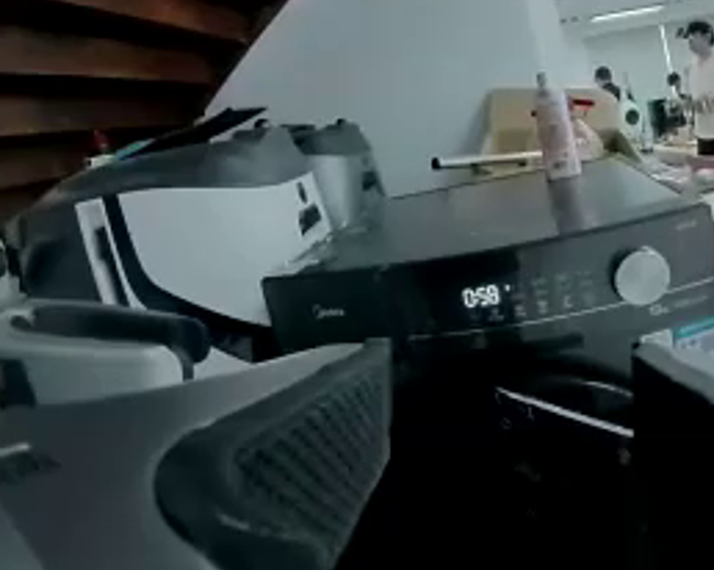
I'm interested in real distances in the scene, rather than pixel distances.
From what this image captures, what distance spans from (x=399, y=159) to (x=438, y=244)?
1479 mm

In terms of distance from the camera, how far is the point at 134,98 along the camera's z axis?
5.972ft

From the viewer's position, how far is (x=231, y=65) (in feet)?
6.414

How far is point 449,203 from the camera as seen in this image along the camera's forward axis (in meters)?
0.793

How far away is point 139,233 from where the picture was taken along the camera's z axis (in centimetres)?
81.6

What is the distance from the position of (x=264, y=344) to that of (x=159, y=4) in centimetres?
137.0

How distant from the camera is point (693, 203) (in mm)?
369

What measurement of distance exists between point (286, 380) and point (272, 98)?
6.916 ft

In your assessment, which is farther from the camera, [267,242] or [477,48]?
[477,48]

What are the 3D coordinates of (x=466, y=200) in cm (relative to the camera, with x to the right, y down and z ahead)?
(20.5, -15.6, 77.9)

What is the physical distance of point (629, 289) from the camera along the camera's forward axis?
400 millimetres

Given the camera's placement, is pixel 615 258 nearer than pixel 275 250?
Yes

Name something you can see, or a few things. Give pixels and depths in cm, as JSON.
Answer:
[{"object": "dial", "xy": [643, 278], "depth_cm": 39.1}, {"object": "lit display", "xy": [482, 294], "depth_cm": 47.7}]

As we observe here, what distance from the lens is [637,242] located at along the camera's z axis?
0.399 meters

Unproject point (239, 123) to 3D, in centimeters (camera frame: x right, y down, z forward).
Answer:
(-27.6, -34.1, 91.6)

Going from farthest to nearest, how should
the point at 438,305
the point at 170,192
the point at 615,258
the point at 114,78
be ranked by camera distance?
the point at 114,78 → the point at 170,192 → the point at 438,305 → the point at 615,258

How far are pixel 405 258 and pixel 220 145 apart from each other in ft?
1.768

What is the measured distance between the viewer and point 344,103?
1.876 meters
